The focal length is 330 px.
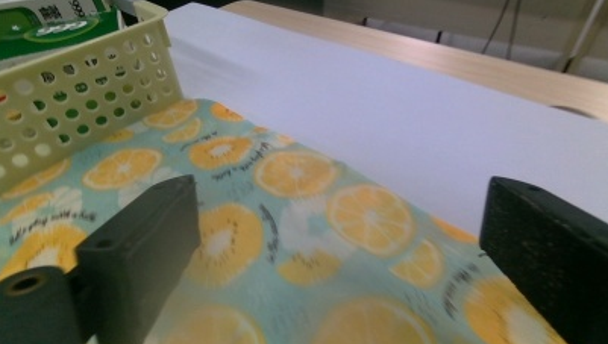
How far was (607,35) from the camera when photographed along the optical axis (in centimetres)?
104.0

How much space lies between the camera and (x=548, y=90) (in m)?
0.302

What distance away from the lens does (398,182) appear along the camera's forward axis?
0.210 meters

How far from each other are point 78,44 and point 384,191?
244 millimetres

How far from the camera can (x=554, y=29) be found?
43.39 inches

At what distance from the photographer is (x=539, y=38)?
114.3 cm

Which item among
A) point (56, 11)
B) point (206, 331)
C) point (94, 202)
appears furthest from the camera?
point (56, 11)

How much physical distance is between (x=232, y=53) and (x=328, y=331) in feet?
1.081

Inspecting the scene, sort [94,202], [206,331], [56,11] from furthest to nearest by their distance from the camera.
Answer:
[56,11], [94,202], [206,331]

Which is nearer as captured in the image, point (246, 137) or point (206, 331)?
point (206, 331)

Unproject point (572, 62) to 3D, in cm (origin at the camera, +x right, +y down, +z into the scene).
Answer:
(94.6, -38.5, 113.6)

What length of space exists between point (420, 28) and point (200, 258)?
4.907ft

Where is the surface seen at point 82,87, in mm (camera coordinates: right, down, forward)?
(-164, -63, 244)

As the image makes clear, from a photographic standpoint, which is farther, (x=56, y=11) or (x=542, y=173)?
(x=56, y=11)

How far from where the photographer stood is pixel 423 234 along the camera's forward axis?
0.577 feet

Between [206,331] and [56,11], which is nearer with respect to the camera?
[206,331]

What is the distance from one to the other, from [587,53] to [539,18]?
20.1 cm

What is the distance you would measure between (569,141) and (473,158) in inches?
2.78

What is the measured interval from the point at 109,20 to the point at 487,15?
1334 millimetres

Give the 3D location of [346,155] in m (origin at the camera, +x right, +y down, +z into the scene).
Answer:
(0.030, -0.012, 0.232)

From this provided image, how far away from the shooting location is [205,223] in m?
0.190

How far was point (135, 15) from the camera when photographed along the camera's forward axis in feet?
0.951

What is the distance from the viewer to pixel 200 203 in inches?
7.94
